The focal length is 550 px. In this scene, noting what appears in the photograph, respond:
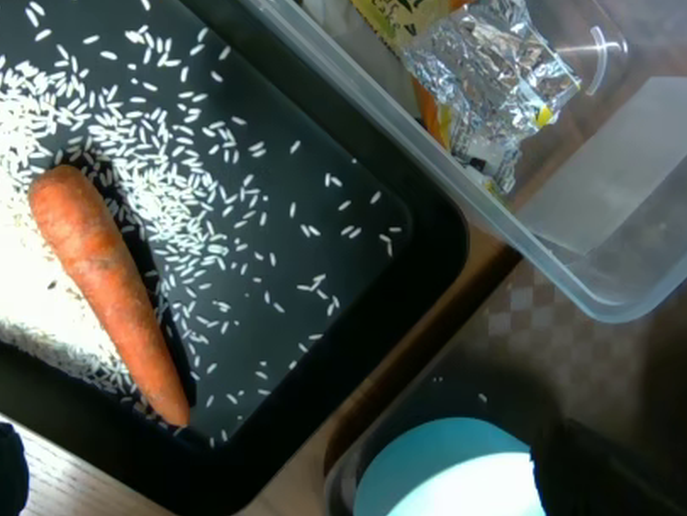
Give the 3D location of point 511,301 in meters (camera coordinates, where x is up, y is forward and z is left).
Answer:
(-0.023, 0.303, -0.087)

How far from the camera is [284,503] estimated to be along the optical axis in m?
0.308

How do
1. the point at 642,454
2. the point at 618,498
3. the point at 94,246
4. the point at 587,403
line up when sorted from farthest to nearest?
the point at 642,454
the point at 587,403
the point at 94,246
the point at 618,498

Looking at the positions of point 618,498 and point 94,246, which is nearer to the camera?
point 618,498

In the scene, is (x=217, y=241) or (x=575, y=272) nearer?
(x=575, y=272)

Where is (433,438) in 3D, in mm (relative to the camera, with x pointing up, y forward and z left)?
(-93, 290, -45)

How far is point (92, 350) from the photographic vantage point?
0.821 ft

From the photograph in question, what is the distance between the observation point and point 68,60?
0.705 feet

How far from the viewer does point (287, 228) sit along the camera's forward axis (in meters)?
0.260

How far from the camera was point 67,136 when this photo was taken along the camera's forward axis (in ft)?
0.730

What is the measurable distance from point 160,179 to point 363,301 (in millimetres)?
115

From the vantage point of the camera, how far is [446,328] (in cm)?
29.9

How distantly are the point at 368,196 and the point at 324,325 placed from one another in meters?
0.068

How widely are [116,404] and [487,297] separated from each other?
197 mm

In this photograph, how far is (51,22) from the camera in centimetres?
20.9

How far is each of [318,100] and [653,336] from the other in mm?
236

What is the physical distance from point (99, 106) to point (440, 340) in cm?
20.3

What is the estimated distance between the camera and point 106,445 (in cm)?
24.6

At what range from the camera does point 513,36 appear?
0.758 feet

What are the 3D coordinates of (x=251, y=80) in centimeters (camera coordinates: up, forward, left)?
(7.7, 23.7, 4.0)

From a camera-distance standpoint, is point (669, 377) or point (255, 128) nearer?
point (255, 128)

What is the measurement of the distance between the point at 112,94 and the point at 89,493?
205mm

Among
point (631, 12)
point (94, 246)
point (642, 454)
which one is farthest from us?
point (642, 454)
